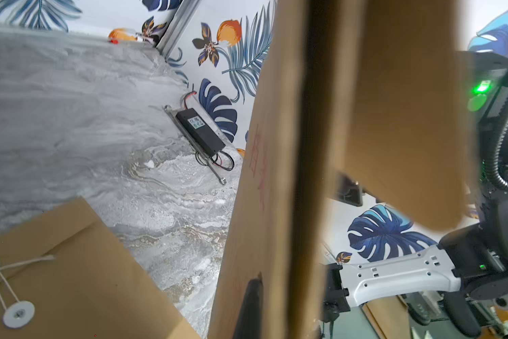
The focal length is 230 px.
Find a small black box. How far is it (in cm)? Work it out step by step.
Position in the image: (200, 132)
Edges: (182, 110), (218, 151)
Span in the image = √((218 − 182)² + (151 − 110)²) = 55 px
Physical span ≈ 14.0 cm
Distance from the camera = focal length × physical span / span in the image = 230 × 14.0 / 55 = 58.5 cm
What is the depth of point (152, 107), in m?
0.57
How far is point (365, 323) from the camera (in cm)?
72.7
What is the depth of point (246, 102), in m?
0.76
